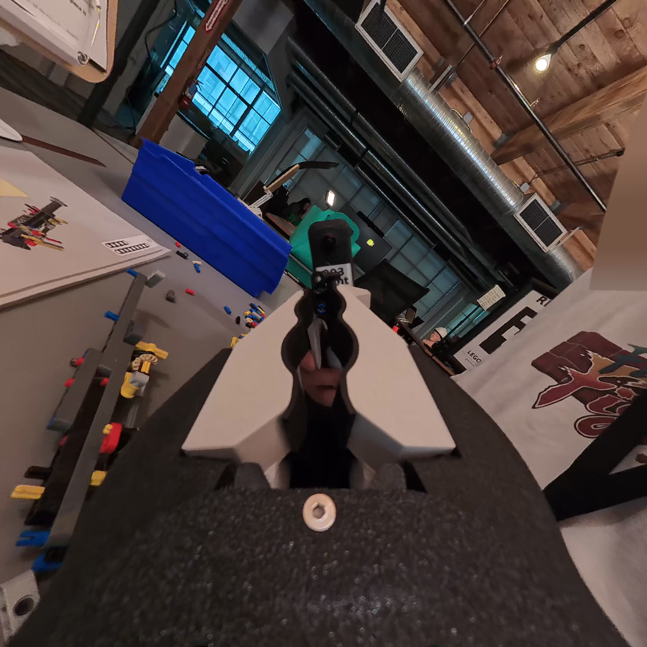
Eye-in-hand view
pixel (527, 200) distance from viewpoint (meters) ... 3.31
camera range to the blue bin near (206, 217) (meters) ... 0.45
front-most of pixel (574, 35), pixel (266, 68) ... pixel (574, 35)
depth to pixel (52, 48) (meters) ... 0.30
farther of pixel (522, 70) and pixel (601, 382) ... pixel (522, 70)
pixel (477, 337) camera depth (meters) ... 0.75
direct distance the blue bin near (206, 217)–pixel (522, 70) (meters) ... 4.10
